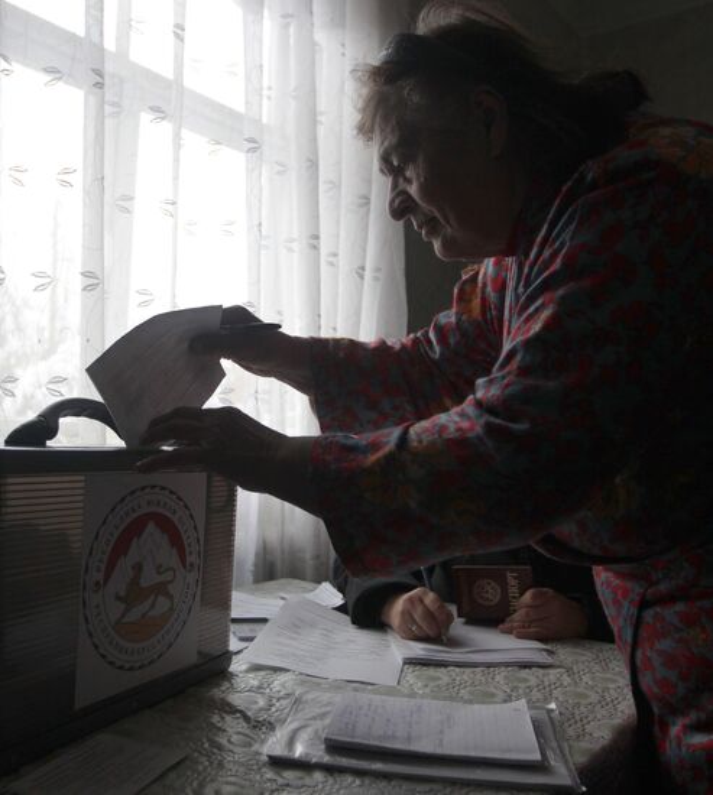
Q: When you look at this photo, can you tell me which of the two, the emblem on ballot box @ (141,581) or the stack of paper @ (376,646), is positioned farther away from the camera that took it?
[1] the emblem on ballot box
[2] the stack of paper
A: [2]
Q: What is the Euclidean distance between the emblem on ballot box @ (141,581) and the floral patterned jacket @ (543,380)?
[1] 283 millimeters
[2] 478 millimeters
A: [2]
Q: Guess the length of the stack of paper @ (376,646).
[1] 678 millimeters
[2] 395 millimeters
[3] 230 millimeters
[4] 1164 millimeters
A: [2]
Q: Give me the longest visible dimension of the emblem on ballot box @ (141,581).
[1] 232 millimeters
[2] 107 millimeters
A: [1]
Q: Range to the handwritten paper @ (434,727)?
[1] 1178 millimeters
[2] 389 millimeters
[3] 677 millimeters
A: [1]
